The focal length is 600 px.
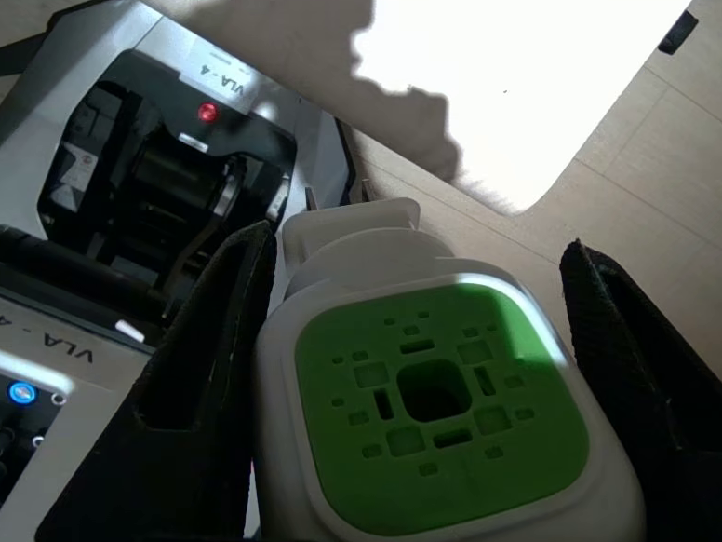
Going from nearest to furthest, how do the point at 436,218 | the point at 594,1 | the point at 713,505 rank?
the point at 713,505, the point at 594,1, the point at 436,218

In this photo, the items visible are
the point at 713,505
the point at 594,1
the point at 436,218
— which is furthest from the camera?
the point at 436,218

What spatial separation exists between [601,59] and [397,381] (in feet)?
1.060

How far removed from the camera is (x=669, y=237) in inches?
48.36

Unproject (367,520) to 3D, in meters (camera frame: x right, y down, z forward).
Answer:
(0.001, 0.032, 0.077)

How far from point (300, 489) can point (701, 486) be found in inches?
2.06

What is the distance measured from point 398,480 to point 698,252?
4.479 feet

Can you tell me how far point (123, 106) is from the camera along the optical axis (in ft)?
2.886

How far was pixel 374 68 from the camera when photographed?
346 millimetres

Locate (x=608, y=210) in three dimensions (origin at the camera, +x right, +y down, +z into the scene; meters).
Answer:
(0.500, -0.122, 1.200)

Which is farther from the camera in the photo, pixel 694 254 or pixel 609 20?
pixel 694 254

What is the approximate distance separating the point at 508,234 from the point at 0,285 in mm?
995

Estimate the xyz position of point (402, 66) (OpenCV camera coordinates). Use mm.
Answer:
(24, -118, 346)

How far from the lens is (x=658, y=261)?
1.252m

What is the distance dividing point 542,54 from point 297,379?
1.032ft

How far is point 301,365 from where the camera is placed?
9.1 cm

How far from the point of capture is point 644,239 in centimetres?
122.9

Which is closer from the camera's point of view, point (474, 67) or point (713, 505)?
point (713, 505)

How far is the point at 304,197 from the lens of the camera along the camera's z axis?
36.49 inches

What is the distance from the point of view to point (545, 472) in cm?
8.0

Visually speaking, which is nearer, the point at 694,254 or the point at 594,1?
the point at 594,1

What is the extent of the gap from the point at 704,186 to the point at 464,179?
1026 mm

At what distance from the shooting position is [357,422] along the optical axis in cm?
8.6
